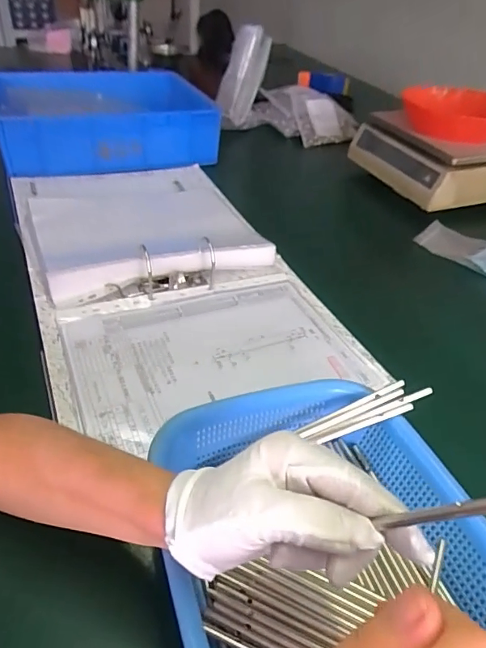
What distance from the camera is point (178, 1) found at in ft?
6.06

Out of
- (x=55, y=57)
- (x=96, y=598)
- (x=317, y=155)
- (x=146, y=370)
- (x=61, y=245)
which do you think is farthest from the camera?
(x=55, y=57)

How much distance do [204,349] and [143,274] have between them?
0.442ft

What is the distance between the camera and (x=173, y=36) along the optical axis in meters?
1.37

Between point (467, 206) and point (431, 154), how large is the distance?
4.92 inches

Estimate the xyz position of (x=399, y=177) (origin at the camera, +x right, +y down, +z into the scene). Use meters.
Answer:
(0.281, -0.263, 0.845)

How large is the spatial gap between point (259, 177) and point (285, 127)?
0.13 metres

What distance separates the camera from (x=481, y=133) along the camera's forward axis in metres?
0.79

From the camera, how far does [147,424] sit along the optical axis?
0.42 meters

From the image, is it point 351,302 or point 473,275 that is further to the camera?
point 351,302

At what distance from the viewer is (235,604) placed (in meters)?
0.31

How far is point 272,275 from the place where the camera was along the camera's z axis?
63.7 cm

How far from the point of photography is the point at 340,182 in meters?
1.04

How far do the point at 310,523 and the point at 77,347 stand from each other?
0.36 metres

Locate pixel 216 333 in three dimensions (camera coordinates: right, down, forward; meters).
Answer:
(-0.031, 0.012, 0.538)

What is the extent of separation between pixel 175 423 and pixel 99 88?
79.3 cm

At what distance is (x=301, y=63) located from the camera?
148.0 cm

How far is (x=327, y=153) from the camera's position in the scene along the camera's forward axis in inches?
42.21

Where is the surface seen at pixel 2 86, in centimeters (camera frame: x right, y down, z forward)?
(-41.6, -41.0, 79.7)

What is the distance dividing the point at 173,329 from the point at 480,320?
1.524ft

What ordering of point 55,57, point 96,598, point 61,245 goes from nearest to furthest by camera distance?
point 96,598
point 61,245
point 55,57

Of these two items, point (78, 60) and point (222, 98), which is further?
point (78, 60)

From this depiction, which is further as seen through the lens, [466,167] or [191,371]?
[466,167]
